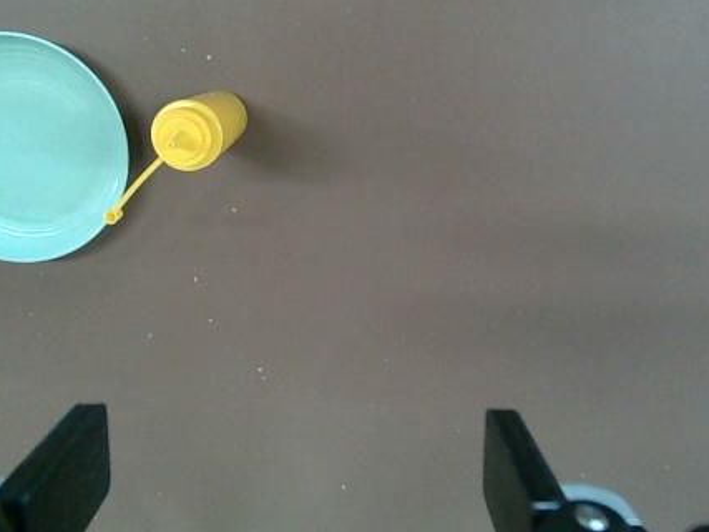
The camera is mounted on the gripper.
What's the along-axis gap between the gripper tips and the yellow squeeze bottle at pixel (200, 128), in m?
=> around 0.265 meters
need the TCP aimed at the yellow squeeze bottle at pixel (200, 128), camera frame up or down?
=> up
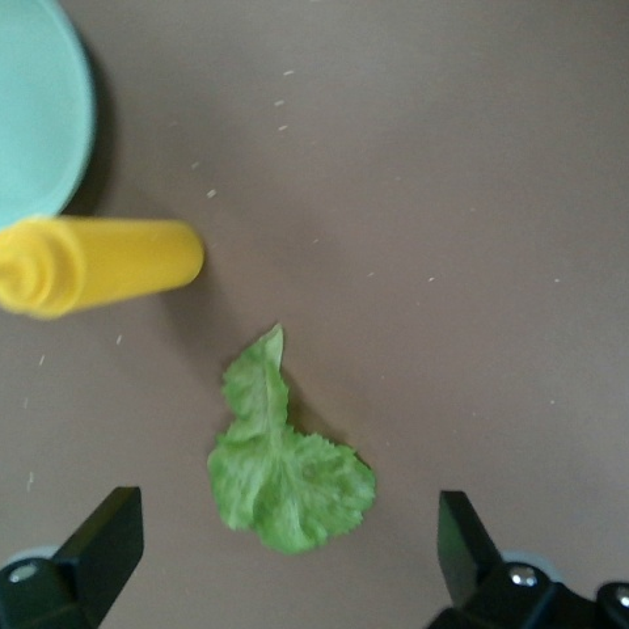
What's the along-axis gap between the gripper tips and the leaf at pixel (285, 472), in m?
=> around 0.202 meters
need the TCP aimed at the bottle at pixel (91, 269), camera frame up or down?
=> up
